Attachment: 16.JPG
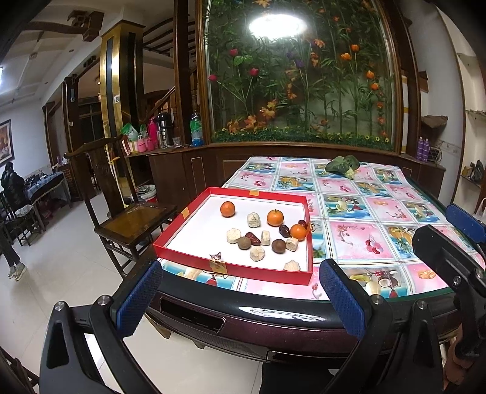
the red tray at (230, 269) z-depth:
0.25 metres
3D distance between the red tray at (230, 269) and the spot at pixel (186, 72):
1.83 metres
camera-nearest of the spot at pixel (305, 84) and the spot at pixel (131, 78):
The spot at pixel (305, 84)
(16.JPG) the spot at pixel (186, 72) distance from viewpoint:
1.39 metres
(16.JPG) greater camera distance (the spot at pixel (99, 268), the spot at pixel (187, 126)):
The spot at pixel (187, 126)
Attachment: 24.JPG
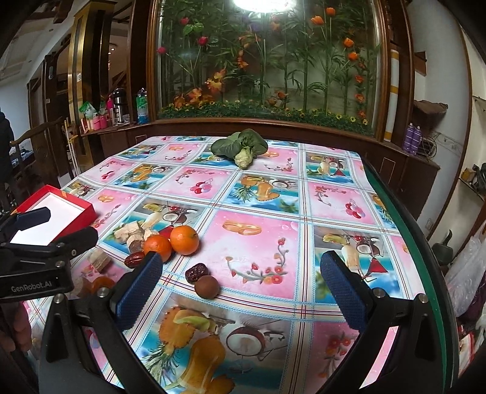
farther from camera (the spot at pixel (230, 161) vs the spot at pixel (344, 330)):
The spot at pixel (230, 161)
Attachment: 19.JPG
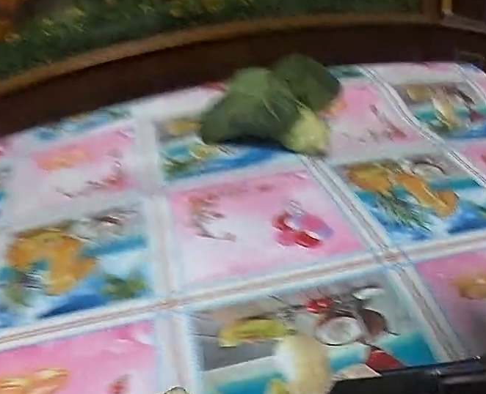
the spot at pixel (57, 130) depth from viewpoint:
0.51 metres
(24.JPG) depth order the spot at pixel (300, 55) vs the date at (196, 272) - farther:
The spot at pixel (300, 55)
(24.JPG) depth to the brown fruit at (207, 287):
0.15 metres
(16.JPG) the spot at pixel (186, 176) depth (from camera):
1.61 metres
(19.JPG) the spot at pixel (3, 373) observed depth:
0.22 metres
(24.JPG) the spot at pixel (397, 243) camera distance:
0.21 metres
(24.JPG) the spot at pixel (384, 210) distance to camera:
0.28 metres
